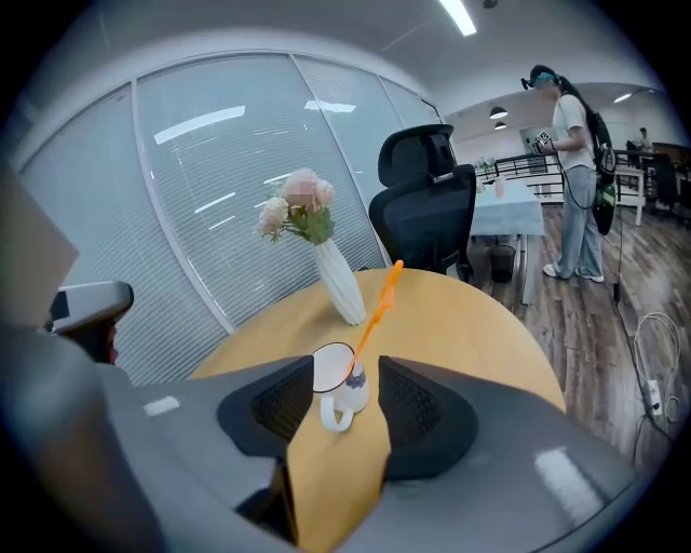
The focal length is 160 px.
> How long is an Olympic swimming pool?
An Olympic swimming pool is 50 metres long.
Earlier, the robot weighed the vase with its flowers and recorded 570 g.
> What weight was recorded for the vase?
The recorded weight was 570 g.
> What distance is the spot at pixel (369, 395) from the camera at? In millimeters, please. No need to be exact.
222 millimetres
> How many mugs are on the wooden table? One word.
One
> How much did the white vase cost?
Can't tell from the photo
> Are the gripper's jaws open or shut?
Open
